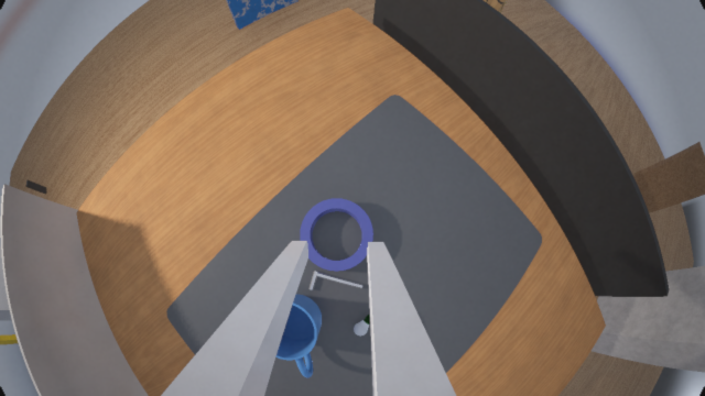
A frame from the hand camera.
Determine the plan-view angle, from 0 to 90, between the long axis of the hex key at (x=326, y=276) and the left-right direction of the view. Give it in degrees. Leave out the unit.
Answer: 15
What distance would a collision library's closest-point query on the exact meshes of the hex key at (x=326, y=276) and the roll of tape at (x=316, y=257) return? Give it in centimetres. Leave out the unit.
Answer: 0.8
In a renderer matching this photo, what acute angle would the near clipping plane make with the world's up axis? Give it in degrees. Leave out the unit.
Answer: 76
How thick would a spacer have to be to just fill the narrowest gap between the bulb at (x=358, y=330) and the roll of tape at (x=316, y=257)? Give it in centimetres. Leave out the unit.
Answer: 7.5
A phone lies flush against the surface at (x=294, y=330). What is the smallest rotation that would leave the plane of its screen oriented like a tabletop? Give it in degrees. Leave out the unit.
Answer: 0
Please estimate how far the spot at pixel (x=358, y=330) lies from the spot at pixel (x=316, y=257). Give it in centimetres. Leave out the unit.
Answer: 12.2
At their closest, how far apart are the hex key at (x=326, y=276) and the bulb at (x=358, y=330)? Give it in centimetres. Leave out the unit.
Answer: 4.0
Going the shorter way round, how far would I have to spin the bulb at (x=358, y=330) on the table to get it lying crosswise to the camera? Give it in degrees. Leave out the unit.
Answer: 53
